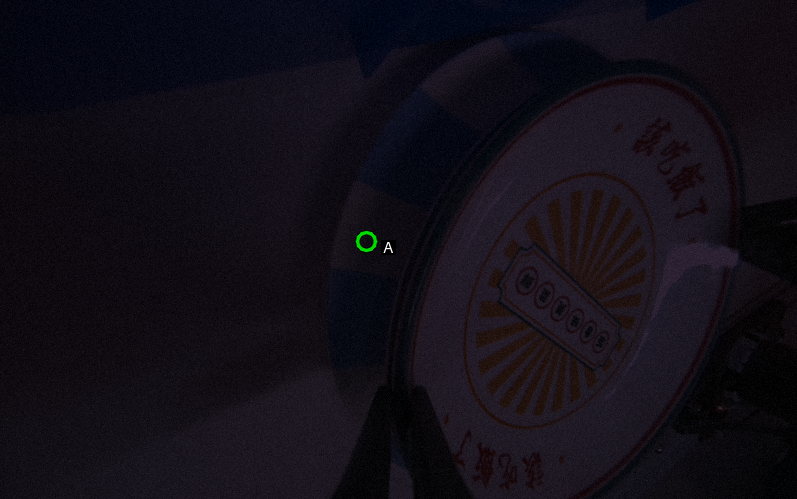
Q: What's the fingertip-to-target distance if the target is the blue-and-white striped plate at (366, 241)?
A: 2.1 inches
